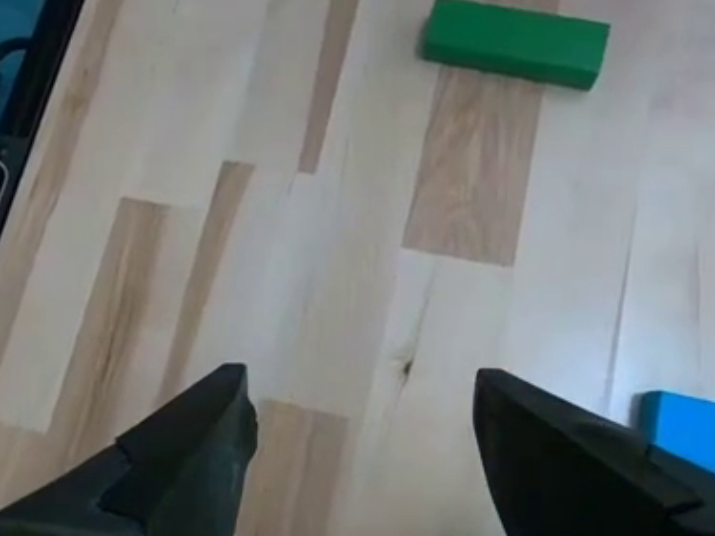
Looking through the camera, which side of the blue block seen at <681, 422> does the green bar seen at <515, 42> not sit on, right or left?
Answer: right
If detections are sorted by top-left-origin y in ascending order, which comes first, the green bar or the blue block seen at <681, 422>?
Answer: the green bar
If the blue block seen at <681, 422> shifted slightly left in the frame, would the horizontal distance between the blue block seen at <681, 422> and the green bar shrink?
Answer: yes
